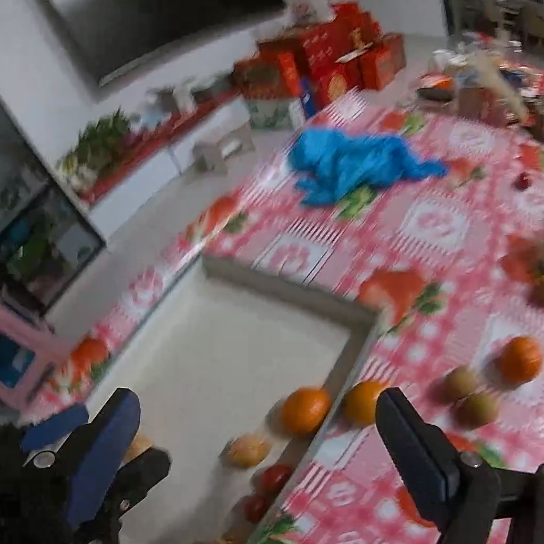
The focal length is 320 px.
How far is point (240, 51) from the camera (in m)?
1.773
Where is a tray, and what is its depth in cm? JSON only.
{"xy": [233, 338], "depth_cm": 31.1}
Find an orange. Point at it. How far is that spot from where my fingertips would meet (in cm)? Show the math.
Where the fingertips would meet: pixel (259, 394), depth ~ 12.9 cm
Orange: pixel (306, 407), depth ~ 22.0 cm
Forward = object depth - fingertip depth = 22.0 - 12.9 = 9.1 cm
Right of the fingertips ~ 3.5 cm
Down from the fingertips ~ 3.6 cm
Straight-line distance = sqrt(forward**2 + right**2 + down**2) = sqrt(9.1**2 + 3.5**2 + 3.6**2) = 10.4 cm
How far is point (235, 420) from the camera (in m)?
0.263
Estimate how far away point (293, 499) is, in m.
0.213
